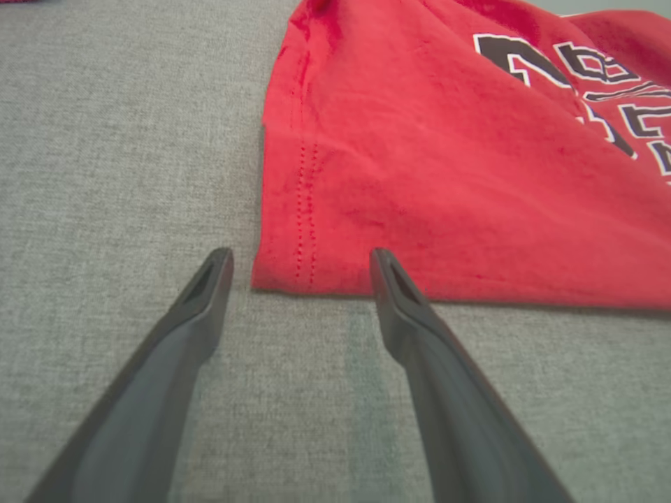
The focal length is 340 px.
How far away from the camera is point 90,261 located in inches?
3.78

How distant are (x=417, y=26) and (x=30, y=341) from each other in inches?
8.88

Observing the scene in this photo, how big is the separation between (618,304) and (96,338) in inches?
7.46

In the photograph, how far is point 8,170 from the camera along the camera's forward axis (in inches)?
3.93

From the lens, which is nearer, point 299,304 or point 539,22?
point 299,304

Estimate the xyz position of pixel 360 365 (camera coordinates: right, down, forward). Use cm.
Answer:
(0.7, 3.5, 10.9)

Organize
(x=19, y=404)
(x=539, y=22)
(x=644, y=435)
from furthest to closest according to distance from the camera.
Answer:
(x=539, y=22) → (x=644, y=435) → (x=19, y=404)

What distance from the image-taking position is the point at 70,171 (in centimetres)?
10.7

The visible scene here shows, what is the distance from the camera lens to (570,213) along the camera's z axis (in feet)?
0.513

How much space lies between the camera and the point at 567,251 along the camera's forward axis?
143 mm

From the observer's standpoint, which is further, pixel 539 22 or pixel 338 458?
pixel 539 22

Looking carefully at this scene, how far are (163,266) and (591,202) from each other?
0.599 ft

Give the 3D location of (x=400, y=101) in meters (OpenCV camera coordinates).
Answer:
(0.030, -0.071, 0.163)

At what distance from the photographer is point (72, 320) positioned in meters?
0.088

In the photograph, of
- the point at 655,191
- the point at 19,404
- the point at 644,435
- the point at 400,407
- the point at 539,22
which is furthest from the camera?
the point at 539,22

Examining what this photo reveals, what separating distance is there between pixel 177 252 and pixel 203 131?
5.7cm

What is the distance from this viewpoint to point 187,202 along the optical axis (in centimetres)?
11.5

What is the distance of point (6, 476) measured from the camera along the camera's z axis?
7.0 cm

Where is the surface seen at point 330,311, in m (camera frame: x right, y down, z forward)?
(-0.002, 0.020, 0.114)

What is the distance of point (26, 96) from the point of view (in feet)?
0.381

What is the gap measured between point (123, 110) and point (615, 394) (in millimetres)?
219

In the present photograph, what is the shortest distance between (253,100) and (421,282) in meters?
0.108

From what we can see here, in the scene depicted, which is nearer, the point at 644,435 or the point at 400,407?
the point at 400,407
